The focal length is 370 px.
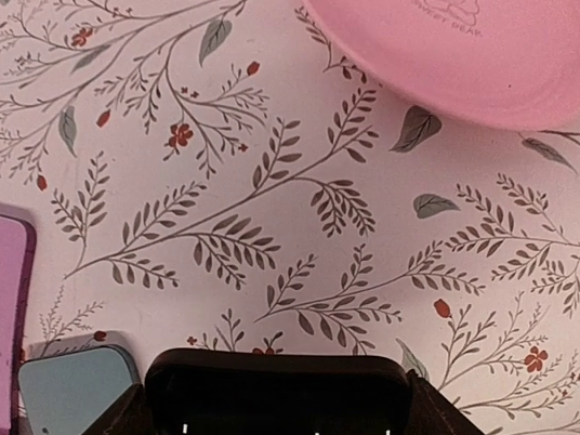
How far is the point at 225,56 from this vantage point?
0.181 m

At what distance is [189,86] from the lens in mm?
178

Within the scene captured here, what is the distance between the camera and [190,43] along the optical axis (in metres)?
0.183

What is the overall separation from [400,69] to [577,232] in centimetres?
13.1

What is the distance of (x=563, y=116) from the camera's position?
15.2 cm

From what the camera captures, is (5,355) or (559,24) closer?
(5,355)

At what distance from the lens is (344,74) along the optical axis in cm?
17.8

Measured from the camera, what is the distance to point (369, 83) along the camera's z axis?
0.177 m

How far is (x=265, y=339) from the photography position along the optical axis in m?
0.156

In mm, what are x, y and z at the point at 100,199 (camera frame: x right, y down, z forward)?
(-95, -9, 168)

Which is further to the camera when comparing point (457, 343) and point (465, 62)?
point (465, 62)

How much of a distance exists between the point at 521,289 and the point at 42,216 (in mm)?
250

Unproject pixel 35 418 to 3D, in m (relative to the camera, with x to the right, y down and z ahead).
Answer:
(-0.130, 0.104, 0.138)

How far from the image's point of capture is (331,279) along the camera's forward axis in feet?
0.525

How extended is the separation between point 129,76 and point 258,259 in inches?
4.84

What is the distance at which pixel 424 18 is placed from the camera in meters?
0.179

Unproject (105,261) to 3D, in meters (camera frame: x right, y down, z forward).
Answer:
(-0.089, 0.021, 0.163)

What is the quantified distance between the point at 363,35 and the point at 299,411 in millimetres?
172

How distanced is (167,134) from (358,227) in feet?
0.337

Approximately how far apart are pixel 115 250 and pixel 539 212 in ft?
0.707
